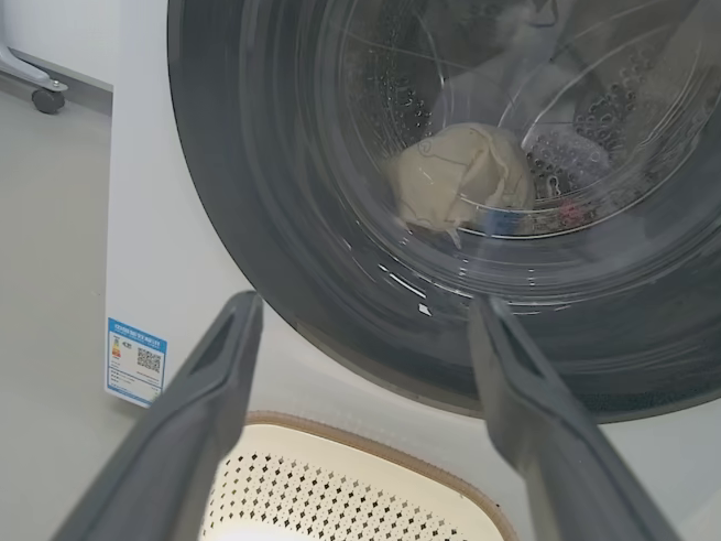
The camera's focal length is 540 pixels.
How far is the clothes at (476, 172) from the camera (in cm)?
42.7
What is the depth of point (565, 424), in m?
0.070
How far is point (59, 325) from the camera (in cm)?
69.4
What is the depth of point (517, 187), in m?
0.432
